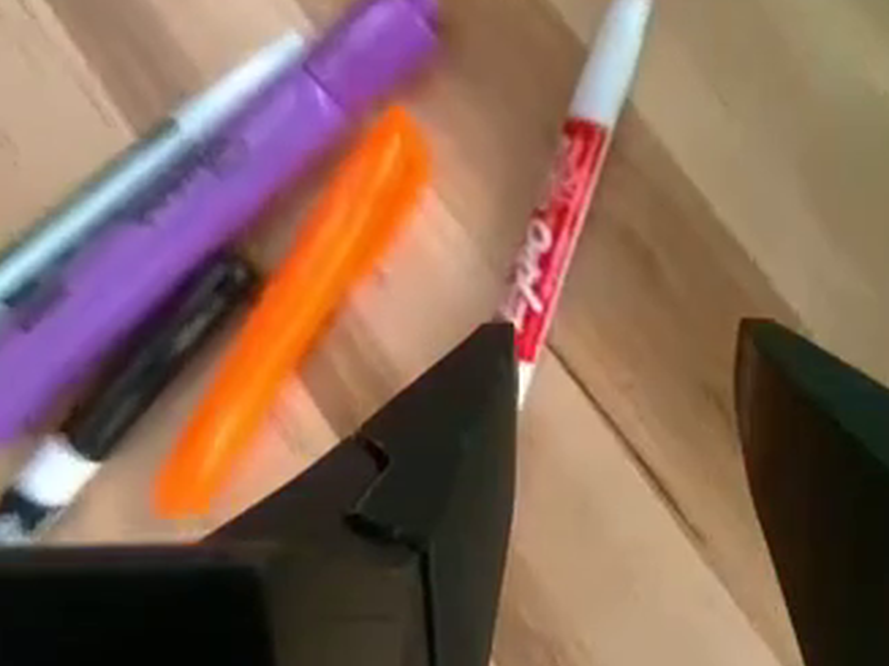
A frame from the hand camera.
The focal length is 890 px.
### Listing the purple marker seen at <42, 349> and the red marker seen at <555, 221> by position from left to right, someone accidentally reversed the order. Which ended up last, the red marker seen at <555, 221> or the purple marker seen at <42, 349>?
The purple marker.

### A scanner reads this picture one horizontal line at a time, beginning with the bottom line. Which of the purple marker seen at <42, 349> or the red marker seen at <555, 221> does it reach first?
The purple marker.

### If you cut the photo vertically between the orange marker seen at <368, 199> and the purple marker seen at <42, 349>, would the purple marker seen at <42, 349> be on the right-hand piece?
No.

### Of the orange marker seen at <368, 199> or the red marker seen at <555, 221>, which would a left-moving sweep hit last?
The orange marker.

